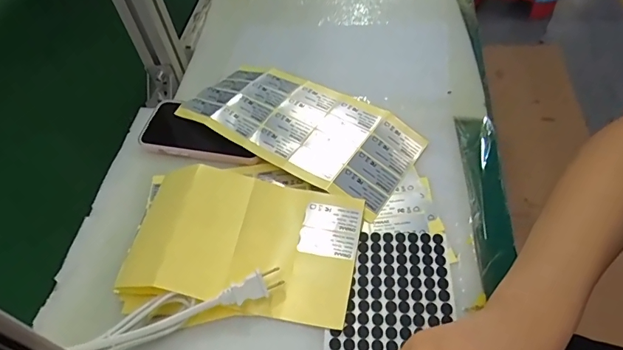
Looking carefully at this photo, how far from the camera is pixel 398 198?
1.428ft

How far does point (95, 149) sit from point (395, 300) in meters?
0.507

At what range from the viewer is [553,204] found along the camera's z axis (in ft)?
1.153

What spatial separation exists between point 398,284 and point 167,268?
20.0cm

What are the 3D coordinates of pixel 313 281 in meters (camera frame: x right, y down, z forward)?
(0.002, 0.096, 0.391)

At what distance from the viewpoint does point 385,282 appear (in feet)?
1.265

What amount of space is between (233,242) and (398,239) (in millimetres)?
153

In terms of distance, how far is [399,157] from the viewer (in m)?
0.462

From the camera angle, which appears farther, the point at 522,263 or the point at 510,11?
the point at 510,11

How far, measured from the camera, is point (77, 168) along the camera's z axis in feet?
2.146

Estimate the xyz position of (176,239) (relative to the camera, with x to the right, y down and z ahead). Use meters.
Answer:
(-0.119, 0.057, 0.385)

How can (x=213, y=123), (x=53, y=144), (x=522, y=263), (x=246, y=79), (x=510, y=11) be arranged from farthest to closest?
(x=510, y=11) → (x=53, y=144) → (x=246, y=79) → (x=213, y=123) → (x=522, y=263)

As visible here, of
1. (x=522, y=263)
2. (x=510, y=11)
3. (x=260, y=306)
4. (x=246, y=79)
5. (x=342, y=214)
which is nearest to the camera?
(x=522, y=263)

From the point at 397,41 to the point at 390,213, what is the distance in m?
0.248

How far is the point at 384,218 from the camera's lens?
0.425 metres

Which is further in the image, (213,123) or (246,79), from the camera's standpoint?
(246,79)

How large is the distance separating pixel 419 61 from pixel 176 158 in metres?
0.322

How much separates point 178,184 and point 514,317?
0.310 metres

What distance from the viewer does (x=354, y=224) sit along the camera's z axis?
0.415 m

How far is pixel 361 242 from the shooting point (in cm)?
40.9

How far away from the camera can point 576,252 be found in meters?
0.333

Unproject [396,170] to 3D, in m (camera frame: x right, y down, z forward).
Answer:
(0.089, -0.005, 0.454)
